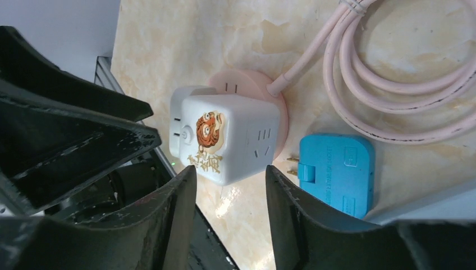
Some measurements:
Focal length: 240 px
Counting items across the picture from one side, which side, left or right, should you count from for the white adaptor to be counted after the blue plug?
right
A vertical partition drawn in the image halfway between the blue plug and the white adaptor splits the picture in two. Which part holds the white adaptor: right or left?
left
